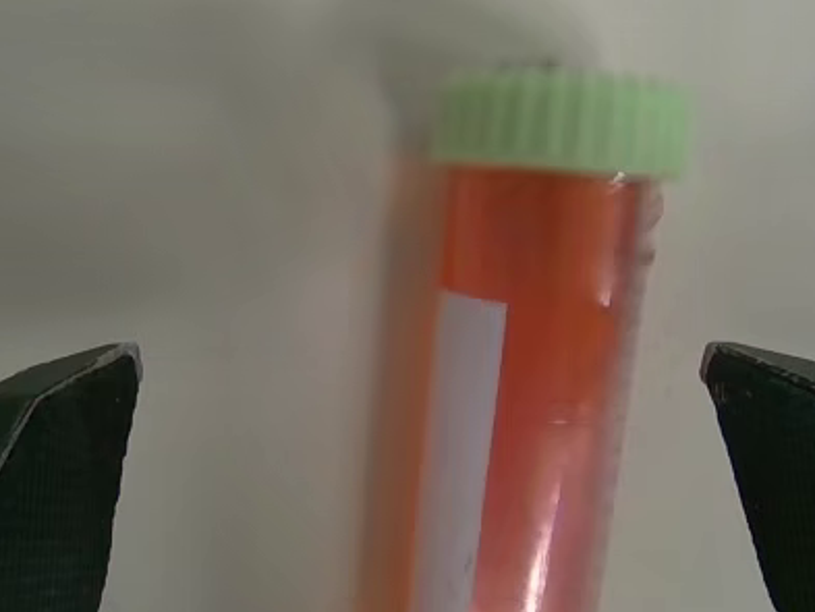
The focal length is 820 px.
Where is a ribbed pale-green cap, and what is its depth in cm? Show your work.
Pixel: (563, 123)
Edge pixels: (442, 111), (688, 129)
Apparent span = √((688 - 442)² + (129 - 111)²) = 247 px
Physical span ≈ 3.5 cm
Depth = focal length · physical span / apparent span = 820 · 3.5 / 247 = 11.6 cm
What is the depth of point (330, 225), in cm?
12.9
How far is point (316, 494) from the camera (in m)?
0.135
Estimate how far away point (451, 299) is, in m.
0.121
